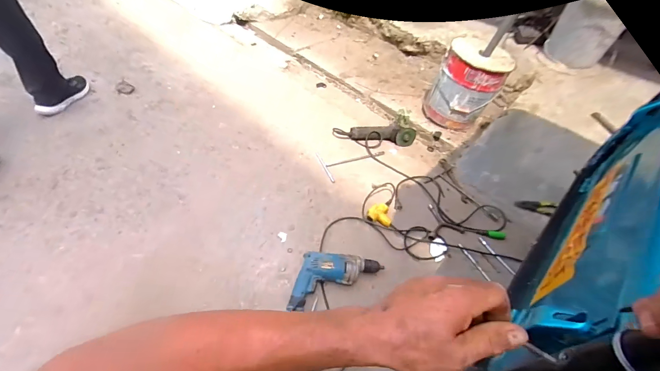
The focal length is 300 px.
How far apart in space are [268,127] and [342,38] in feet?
3.917

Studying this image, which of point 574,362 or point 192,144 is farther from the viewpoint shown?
point 192,144

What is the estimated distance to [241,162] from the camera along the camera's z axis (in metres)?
1.215

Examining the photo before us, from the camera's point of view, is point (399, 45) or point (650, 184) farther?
point (399, 45)

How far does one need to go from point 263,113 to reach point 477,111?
107.9 cm

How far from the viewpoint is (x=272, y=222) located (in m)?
1.036

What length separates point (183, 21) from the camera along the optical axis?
2125 millimetres

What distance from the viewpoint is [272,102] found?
1560 mm

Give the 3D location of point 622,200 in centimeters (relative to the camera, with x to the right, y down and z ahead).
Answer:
(47.0, 2.4, 48.8)

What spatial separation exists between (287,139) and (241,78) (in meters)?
0.560

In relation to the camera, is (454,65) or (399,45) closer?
(454,65)

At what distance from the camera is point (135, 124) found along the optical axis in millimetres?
1328

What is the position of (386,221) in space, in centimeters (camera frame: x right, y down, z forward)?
(20.3, 13.0, 108.9)

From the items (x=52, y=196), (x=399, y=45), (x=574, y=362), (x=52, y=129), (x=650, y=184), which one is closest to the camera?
(x=574, y=362)

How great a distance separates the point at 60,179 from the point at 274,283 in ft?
2.949

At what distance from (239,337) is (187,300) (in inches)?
27.61

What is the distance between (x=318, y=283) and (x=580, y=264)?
642mm

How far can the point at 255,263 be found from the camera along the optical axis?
3.103 feet

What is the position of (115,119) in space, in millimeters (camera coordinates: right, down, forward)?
(-960, -292, 1347)

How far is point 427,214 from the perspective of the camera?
1.142 metres

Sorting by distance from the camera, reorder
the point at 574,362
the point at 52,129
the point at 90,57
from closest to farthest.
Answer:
1. the point at 574,362
2. the point at 52,129
3. the point at 90,57

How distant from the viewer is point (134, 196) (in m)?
1.086

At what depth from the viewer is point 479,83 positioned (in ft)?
4.513
